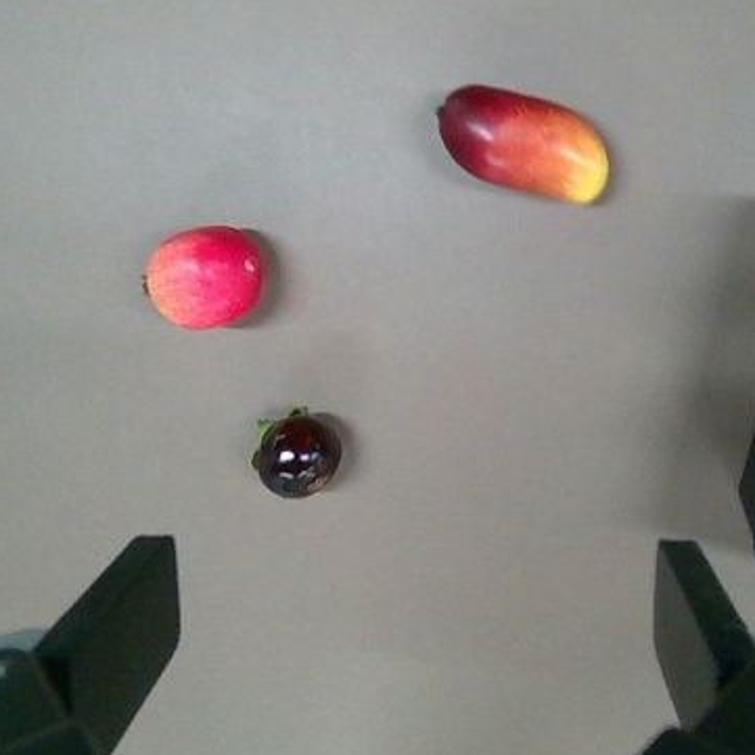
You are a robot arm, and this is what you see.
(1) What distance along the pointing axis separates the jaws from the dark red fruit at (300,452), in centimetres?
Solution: 40.5 cm
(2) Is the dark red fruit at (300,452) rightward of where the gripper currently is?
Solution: No
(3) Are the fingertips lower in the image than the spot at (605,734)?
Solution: No
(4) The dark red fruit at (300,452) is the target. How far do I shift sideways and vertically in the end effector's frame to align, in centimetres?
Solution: 10.9 cm left, then 10.1 cm down
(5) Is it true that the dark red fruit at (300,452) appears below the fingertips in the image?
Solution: No
